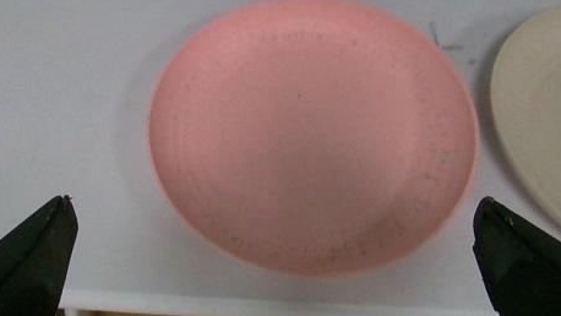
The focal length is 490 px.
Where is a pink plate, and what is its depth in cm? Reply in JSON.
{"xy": [311, 130], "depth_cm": 36.7}
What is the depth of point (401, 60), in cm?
38.5
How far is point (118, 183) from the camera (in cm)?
36.2
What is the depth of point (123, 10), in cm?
46.6
